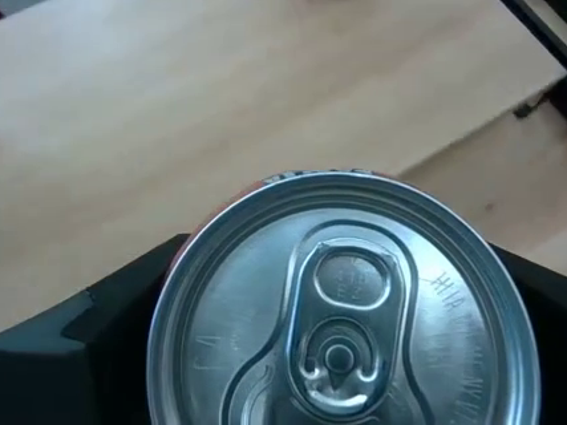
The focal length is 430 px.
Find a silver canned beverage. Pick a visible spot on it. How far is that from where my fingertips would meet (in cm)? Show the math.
Where the fingertips would meet: pixel (333, 257), depth ≈ 10.9 cm
Silver canned beverage: pixel (341, 312), depth ≈ 7.2 cm
Ahead = object depth - fingertip depth = 7.2 - 10.9 = -3.7 cm
Right of the fingertips ≈ -0.2 cm
Down from the fingertips ≈ 0.3 cm
Straight-line distance = sqrt(ahead^2 + right^2 + down^2) = sqrt((-3.7)^2 + (-0.2)^2 + 0.3^2) = 3.7 cm
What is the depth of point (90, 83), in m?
0.233
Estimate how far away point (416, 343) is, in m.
0.072
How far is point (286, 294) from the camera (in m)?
0.074
